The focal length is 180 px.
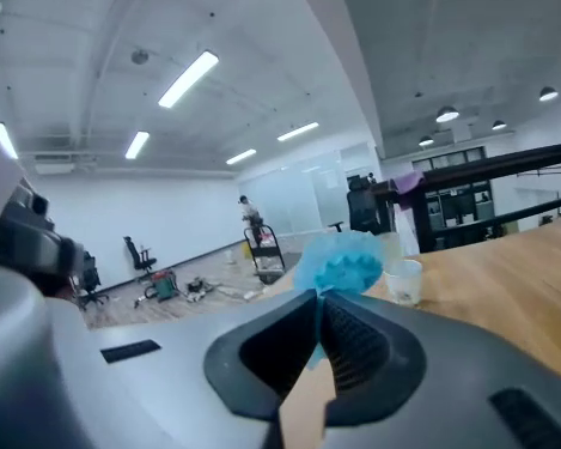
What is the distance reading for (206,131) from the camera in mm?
4771

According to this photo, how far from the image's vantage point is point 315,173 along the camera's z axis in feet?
17.84

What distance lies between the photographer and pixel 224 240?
661.5 cm

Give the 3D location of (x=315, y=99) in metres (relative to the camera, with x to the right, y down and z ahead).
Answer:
(0.813, -3.288, 4.033)

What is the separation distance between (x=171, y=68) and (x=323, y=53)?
2780mm

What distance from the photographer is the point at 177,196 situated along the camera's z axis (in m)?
5.47

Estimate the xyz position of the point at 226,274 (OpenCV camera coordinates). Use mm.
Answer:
(-1051, 974, 3512)

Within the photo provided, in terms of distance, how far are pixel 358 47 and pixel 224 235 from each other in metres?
6.53

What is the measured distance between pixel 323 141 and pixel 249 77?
117.72 inches

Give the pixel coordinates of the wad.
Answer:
(341, 261)

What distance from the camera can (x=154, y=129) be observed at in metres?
3.96

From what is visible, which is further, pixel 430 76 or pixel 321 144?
pixel 321 144

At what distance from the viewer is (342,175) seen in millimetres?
5001

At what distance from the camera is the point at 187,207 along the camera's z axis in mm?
5694

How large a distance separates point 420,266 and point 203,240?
21.094 feet

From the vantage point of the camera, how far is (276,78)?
3.13 metres

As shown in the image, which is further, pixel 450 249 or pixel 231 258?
pixel 231 258

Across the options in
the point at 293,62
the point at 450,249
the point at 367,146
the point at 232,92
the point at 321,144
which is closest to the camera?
the point at 450,249
